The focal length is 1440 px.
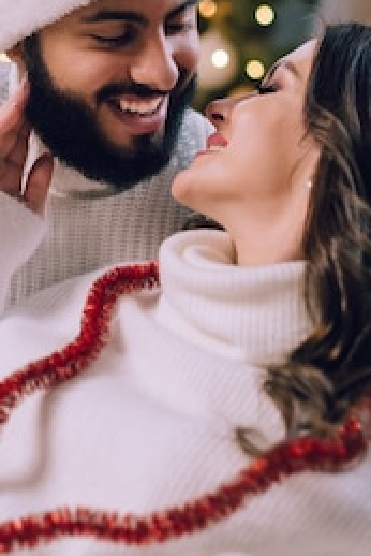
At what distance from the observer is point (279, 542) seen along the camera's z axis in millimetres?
1234

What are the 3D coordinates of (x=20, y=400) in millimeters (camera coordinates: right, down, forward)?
(-161, 118, 1416)

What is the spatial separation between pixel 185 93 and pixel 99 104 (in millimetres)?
125

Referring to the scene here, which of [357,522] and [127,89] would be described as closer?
[357,522]

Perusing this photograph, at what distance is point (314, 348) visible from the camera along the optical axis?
1332mm

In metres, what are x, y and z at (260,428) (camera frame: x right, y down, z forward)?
(0.07, 0.13, 1.31)

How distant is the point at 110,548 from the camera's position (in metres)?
1.25

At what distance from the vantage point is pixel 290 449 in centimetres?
125

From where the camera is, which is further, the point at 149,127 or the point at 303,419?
the point at 149,127

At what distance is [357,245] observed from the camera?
137 centimetres

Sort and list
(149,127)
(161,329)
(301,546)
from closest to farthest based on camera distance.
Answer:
(301,546) → (161,329) → (149,127)

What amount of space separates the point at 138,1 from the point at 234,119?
0.31m

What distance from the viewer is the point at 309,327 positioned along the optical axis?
1.36m

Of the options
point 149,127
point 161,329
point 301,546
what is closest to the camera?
point 301,546

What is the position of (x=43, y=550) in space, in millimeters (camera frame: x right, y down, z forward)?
(-124, 237, 1290)

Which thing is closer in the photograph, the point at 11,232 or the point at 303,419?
the point at 303,419

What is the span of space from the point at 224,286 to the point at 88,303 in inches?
7.6

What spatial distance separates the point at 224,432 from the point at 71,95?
57 centimetres

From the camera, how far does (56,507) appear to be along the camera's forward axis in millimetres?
1312

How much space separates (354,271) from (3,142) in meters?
0.48

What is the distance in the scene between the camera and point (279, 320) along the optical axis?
137 centimetres

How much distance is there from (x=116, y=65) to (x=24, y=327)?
0.37 metres

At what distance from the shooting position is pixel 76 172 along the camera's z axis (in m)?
1.72
